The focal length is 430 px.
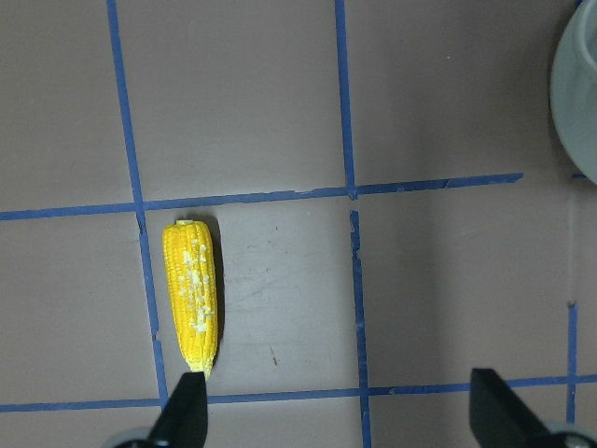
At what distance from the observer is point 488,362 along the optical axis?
0.50 m

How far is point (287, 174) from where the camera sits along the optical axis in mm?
476

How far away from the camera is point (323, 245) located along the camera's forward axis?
0.49m

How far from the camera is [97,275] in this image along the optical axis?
0.50 meters

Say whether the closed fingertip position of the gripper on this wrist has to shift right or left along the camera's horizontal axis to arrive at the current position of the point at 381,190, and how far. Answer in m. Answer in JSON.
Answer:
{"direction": "right", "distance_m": 0.075}

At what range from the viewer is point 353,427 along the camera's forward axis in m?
0.52

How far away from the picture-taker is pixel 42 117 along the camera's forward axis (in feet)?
1.56

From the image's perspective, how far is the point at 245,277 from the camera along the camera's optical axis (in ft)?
1.63

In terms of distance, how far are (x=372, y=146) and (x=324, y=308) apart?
19.1 centimetres

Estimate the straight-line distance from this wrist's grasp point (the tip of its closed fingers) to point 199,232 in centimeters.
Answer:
32.3

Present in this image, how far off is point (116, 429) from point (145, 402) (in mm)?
54

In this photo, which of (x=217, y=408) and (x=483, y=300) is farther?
(x=217, y=408)

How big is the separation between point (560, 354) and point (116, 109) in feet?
1.87

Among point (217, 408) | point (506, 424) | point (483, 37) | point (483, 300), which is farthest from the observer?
point (217, 408)

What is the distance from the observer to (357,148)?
46.9 cm

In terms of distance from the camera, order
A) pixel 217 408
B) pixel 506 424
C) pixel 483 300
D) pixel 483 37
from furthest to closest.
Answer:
pixel 217 408, pixel 483 300, pixel 483 37, pixel 506 424

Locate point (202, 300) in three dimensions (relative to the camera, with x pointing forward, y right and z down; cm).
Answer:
(46.2, -10.5, 7.9)

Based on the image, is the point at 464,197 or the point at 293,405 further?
the point at 293,405

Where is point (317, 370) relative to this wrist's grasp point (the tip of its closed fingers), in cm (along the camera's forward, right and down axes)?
(35.1, 0.7, 11.3)

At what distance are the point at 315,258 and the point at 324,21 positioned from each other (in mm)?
253

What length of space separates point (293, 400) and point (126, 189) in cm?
31.5

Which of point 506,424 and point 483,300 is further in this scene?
point 483,300

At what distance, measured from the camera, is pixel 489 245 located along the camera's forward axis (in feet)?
1.57

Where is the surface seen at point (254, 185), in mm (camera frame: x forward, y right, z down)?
(479, -52, -45)

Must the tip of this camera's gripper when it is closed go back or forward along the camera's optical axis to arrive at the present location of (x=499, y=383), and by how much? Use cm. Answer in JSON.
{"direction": "back", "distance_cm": 2.9}

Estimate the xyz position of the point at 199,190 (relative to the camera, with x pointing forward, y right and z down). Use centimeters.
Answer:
(48.3, -11.4, -3.9)

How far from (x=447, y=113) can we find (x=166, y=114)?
30.2 cm
